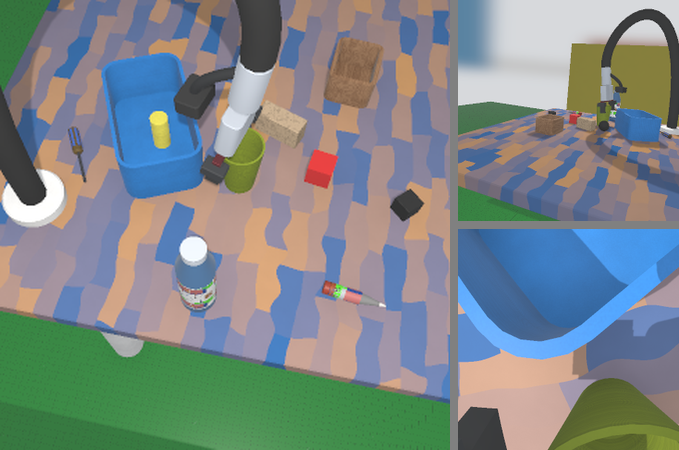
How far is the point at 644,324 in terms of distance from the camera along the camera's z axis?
0.488 ft

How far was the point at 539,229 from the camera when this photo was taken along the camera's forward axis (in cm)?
14.7

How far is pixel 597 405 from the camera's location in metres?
0.09

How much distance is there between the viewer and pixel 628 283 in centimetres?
14.5

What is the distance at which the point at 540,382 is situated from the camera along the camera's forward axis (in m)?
0.16

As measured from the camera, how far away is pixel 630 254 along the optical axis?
5.61 inches
